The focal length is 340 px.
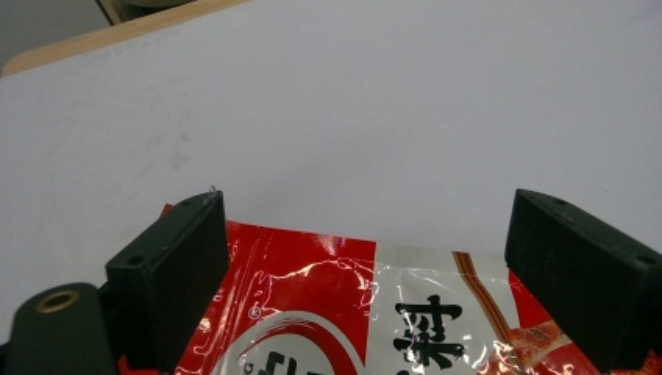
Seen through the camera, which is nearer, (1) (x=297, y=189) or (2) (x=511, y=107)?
(1) (x=297, y=189)

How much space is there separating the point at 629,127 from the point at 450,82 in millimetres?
113

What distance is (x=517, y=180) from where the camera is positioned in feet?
0.62

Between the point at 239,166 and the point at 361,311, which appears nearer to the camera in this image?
the point at 361,311

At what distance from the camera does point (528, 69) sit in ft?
0.82

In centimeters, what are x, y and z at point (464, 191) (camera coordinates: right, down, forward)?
(7.4, 0.2, 18.8)

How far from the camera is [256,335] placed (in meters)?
0.14

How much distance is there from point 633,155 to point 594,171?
0.092ft

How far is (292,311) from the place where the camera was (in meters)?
0.14

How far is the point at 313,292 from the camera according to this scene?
0.482ft

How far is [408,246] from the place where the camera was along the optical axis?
15.6 cm

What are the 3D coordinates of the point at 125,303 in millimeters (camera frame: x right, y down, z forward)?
(-38, 22, 62)

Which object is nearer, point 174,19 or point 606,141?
point 606,141

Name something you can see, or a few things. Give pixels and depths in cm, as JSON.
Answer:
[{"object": "packet", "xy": [367, 311], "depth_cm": 14.2}]

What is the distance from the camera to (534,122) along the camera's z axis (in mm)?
216

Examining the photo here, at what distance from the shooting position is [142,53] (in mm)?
297

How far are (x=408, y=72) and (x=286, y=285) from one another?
18.6cm

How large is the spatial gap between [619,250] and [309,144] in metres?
0.17
